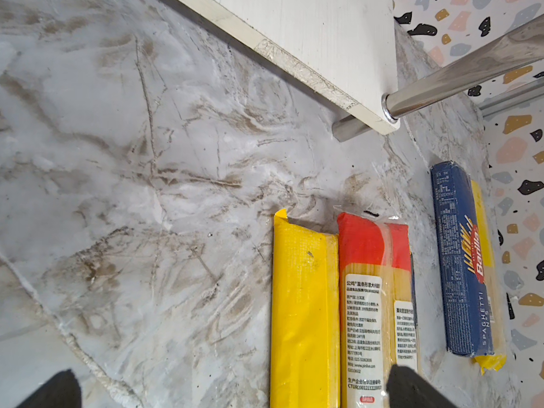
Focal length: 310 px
Question: Does the long Barilla spaghetti box fit in 3 inches of space side to side?
Answer: Yes

Question: How far from the camera would you say the long Barilla spaghetti box is, in inches? Answer in a sentence.
Answer: The long Barilla spaghetti box sits about 17.6 inches away.

